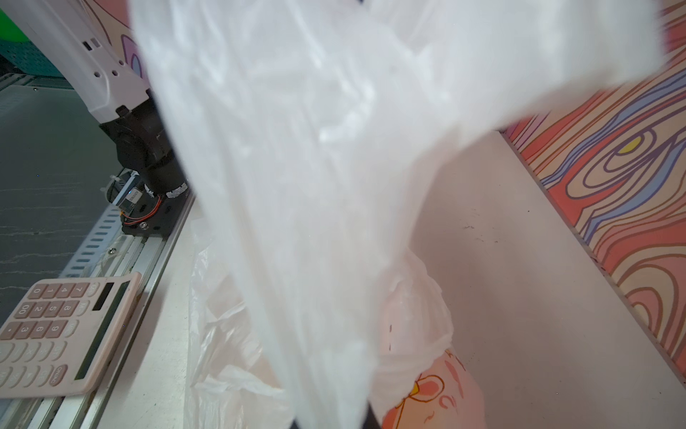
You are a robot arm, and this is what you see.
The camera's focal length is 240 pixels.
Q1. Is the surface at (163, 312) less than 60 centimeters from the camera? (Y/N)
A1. Y

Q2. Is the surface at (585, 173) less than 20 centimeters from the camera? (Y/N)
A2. N

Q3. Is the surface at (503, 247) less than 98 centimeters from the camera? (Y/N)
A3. Y

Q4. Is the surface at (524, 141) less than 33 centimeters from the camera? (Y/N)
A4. N

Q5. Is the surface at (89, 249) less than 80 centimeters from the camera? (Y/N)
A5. Y

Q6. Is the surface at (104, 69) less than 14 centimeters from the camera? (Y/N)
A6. N

